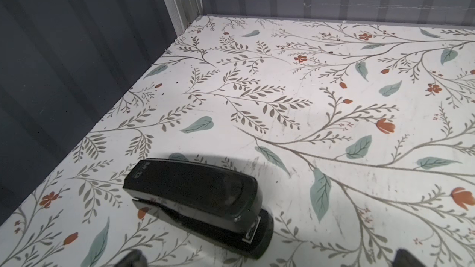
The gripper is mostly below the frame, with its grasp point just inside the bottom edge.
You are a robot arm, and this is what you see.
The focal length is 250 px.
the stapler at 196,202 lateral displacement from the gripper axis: 4.1cm to the left
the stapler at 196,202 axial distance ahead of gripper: 4.9cm
